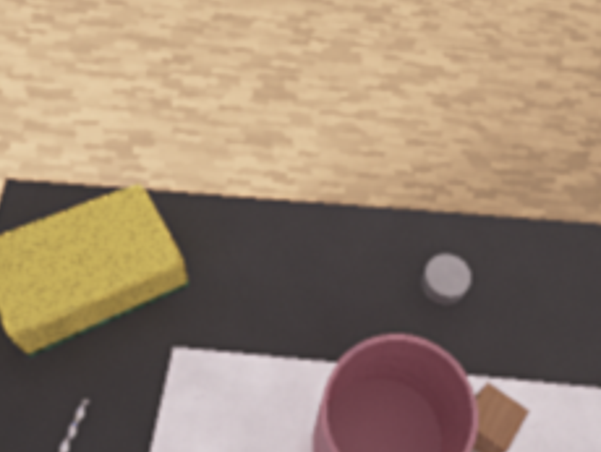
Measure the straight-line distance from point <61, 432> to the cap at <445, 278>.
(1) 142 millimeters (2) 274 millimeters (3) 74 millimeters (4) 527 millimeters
2
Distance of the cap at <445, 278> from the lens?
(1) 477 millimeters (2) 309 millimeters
1
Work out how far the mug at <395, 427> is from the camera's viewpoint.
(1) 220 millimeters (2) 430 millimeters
2
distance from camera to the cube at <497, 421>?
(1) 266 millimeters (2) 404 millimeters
2
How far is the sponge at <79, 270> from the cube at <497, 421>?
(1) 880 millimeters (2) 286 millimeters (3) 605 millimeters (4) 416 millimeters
2
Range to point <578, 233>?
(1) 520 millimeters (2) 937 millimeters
1
